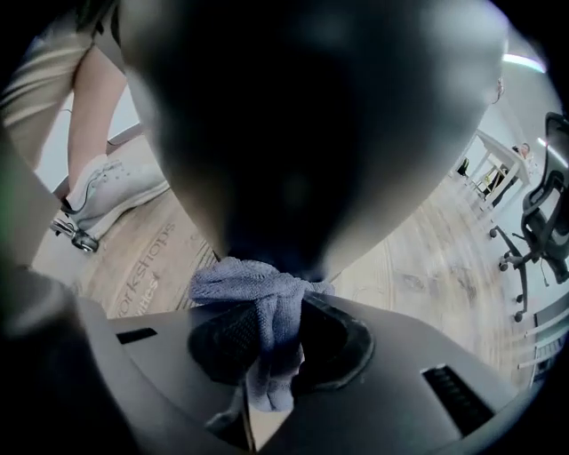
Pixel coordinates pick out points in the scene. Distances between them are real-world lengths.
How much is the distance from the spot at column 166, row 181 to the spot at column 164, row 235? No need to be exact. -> They're about 14 cm apart.
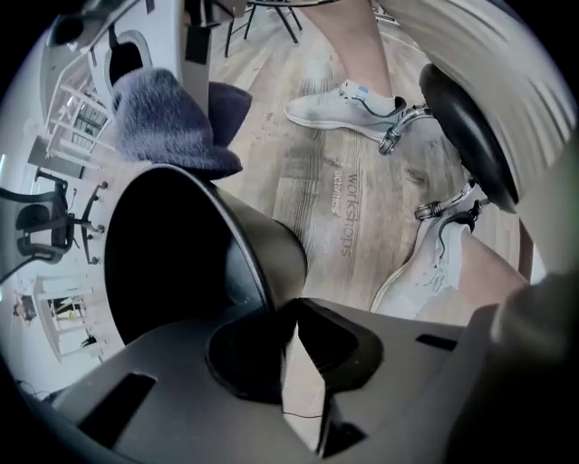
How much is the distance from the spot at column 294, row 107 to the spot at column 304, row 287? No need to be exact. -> They're about 47 cm apart.
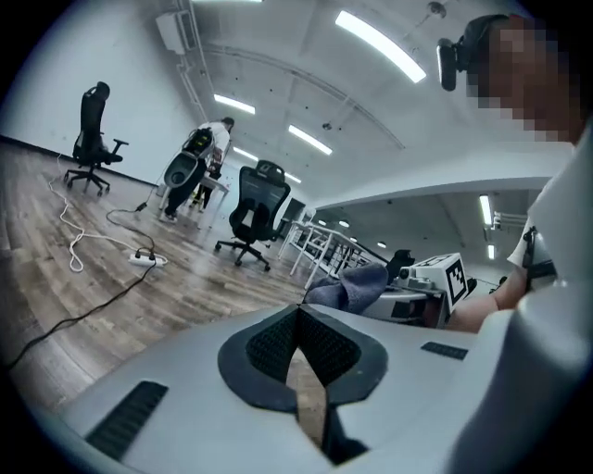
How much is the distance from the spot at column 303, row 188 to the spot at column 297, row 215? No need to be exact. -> They're about 114 cm apart.
